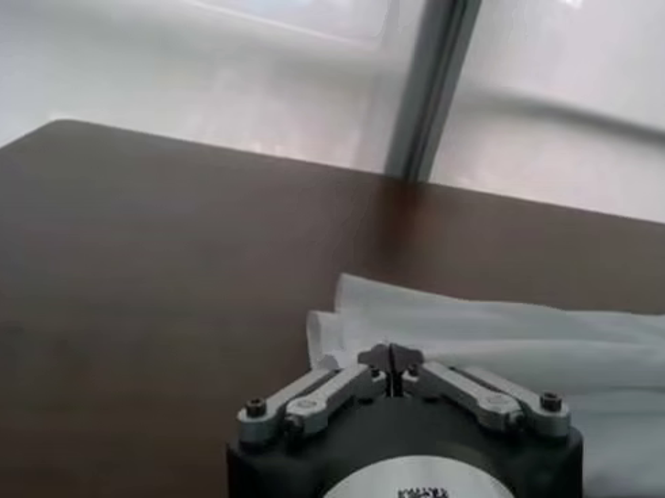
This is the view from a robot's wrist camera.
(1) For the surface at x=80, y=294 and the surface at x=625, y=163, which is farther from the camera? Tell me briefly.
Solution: The surface at x=625, y=163.
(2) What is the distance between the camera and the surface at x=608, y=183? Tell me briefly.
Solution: Roughly 93.1 cm from the viewpoint.
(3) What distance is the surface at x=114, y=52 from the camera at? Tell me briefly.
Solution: The depth is 74.1 cm.
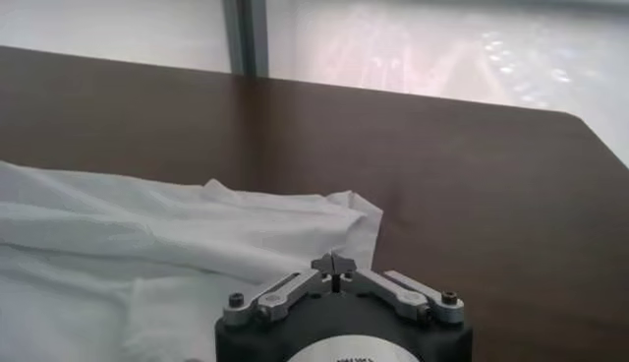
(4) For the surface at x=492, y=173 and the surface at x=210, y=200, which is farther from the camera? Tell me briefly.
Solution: The surface at x=492, y=173.
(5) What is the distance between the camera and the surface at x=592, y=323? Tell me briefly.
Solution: Roughly 27.4 cm from the viewpoint.
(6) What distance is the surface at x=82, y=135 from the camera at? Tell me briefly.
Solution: The depth is 49.5 cm.
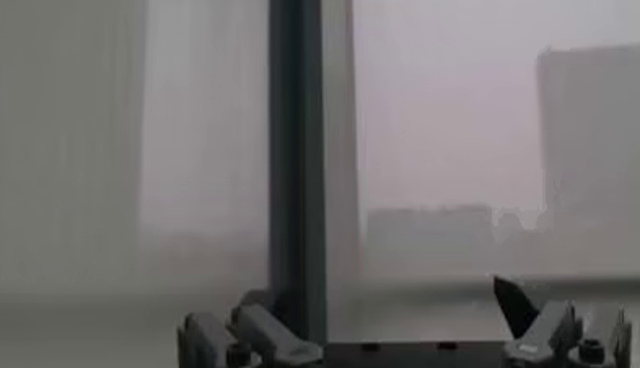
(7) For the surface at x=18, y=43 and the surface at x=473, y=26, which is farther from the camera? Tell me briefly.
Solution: The surface at x=18, y=43.
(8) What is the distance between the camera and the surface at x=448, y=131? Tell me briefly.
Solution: Roughly 93.6 cm from the viewpoint.
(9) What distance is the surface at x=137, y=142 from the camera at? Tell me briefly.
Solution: The depth is 105.2 cm.
